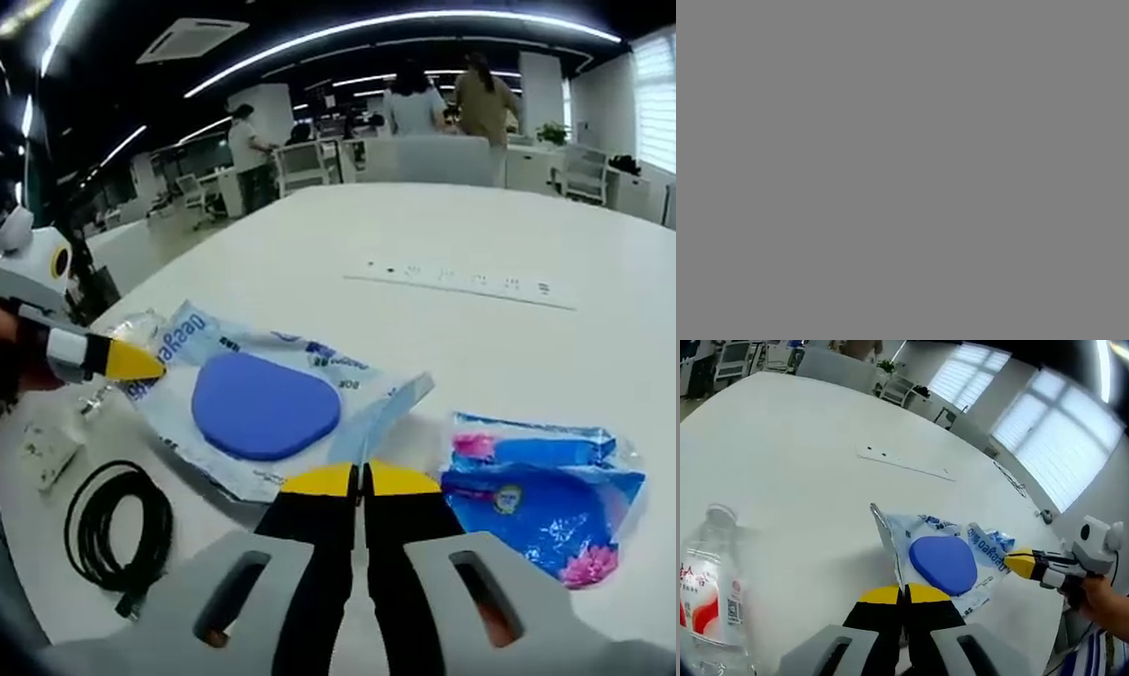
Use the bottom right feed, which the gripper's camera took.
Of the two, the point at (773, 500) and the point at (1005, 388), the farther is the point at (1005, 388).
Measured from the camera, the point at (1036, 502) is 184.1 cm away.
In this image, the depth of the point at (888, 461) is roughly 34.5 cm.
